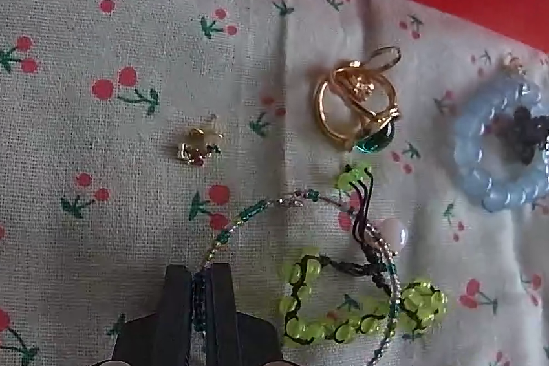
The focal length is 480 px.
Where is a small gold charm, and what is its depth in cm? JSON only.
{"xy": [202, 143], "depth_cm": 13.5}
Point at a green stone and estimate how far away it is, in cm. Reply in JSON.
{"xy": [374, 143], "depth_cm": 14.8}
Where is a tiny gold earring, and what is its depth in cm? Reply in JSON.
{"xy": [352, 82], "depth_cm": 15.5}
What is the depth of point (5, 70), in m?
0.124
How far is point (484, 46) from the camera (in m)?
0.182
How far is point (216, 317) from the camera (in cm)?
9.4
